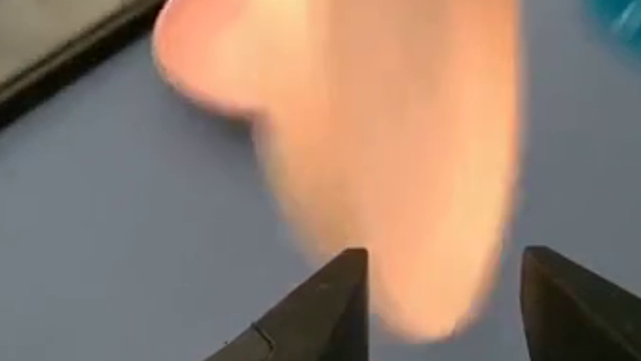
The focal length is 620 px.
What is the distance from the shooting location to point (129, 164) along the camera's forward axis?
36.6cm

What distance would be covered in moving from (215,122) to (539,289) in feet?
1.026

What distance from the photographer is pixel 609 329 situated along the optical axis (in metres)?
0.069

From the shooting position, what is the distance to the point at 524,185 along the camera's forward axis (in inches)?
12.86

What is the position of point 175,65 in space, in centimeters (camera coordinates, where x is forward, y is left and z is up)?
(39.0, 8.8, 7.1)

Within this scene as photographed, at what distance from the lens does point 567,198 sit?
318mm

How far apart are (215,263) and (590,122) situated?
0.230 m

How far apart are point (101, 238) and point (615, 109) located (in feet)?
0.995

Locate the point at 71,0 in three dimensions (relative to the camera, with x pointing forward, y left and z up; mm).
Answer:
(2121, 821, 596)

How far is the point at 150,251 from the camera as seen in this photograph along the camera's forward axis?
322 mm

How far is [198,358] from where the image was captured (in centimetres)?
27.8

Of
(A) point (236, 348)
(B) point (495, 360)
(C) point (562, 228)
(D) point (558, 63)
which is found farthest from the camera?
(D) point (558, 63)

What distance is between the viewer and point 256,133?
0.374 metres

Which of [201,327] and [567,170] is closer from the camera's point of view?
[201,327]

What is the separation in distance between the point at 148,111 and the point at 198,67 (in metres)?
0.041

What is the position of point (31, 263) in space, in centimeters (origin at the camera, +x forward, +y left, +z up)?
(32.4, 14.4, -4.1)

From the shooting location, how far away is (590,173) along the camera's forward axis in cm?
32.7

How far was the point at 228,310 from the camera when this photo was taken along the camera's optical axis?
11.53 inches

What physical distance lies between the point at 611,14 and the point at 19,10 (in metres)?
2.106

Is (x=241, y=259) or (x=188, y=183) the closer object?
(x=241, y=259)

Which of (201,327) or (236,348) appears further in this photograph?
(201,327)

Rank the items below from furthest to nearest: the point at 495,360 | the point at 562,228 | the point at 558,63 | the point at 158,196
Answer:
the point at 558,63, the point at 158,196, the point at 562,228, the point at 495,360

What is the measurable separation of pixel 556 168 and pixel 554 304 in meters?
0.268
